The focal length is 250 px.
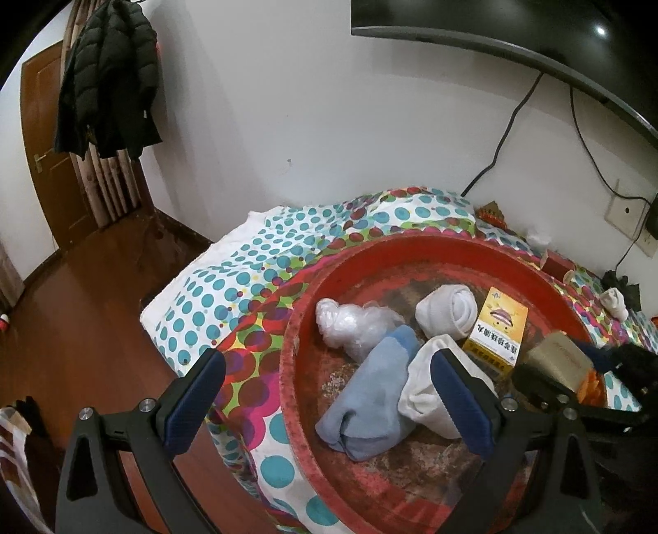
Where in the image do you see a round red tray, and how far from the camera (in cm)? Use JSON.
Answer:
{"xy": [312, 296], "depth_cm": 20.3}

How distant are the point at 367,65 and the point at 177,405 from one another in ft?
1.84

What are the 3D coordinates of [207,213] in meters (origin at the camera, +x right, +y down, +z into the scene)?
(-0.573, -0.311, 1.086)

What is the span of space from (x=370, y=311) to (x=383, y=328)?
17mm

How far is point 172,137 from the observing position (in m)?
0.92

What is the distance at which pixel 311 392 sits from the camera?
179mm

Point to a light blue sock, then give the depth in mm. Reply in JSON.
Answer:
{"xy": [370, 394], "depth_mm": 134}

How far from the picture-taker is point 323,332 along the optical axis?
0.622 ft

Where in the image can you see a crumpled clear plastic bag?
(349,324)

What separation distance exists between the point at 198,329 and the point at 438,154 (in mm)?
523

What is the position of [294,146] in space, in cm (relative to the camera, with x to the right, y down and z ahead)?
(-8.6, -34.2, 58.8)

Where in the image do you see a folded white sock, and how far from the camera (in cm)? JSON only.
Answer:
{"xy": [423, 390], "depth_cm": 13.3}

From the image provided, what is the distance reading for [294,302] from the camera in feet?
0.81

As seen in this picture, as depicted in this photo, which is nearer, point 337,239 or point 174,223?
point 337,239

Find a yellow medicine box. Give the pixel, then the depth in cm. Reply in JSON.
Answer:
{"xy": [499, 328], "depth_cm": 18.5}

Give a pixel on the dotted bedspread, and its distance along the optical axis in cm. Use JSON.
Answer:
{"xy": [230, 279], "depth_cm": 40.8}

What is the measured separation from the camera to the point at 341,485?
0.410ft

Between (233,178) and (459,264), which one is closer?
(459,264)

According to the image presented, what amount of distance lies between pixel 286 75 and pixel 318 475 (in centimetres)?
70.2

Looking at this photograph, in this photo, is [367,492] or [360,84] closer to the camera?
[367,492]

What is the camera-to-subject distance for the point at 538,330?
0.704 ft

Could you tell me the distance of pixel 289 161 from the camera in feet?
2.06

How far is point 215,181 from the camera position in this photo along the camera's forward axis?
0.90 meters
